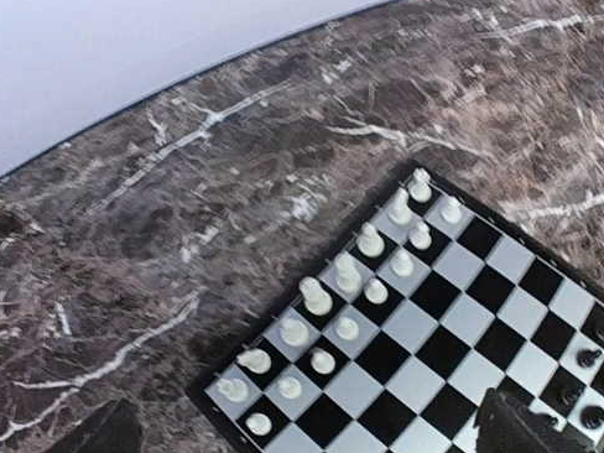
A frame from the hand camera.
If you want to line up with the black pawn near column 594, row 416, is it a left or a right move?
right
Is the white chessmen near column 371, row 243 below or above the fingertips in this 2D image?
Above
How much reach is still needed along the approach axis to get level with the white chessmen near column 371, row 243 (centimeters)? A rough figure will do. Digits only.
23
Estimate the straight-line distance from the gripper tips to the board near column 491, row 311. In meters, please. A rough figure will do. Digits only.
0.25
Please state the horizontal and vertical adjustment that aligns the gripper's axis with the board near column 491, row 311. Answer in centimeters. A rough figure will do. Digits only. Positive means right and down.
[14, 11]
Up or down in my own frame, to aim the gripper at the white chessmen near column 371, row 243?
down
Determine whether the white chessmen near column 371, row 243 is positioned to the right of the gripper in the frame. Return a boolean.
True
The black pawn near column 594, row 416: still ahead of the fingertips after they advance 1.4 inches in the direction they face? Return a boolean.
True
